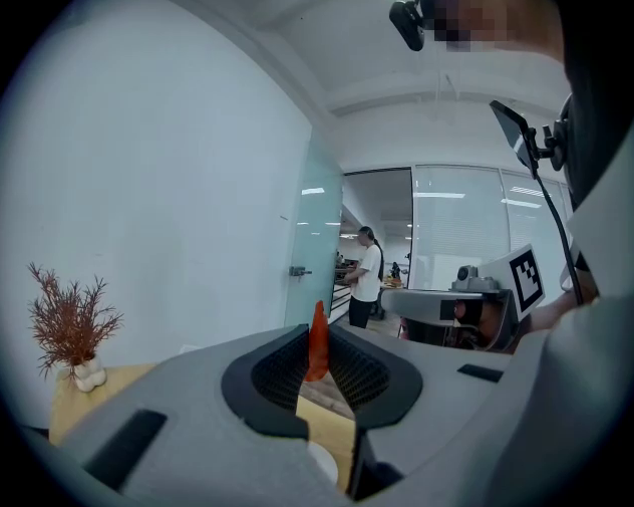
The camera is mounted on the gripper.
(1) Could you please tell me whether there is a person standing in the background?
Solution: Yes, there is.
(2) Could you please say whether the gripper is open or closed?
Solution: The gripper's jaws are partly closed around an orange object.
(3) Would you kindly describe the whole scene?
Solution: This is a wide, fisheye view of a bright indoor space with white walls and a glass door and partitions. A grey gripper with dark textured jaws fills the foreground, and a plant-like reddish-brown decoration in a white vase sits on a wooden surface to the left. Beyond the doorway, someone in a white top and dark trousers is standing, while part of another person and some mounted equipment can be seen on the right.
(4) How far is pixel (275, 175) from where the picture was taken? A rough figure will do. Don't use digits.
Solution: forty inches
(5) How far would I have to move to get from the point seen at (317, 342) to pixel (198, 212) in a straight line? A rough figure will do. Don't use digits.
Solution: thirty-three inches
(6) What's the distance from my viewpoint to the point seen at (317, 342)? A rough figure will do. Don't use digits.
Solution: four inches
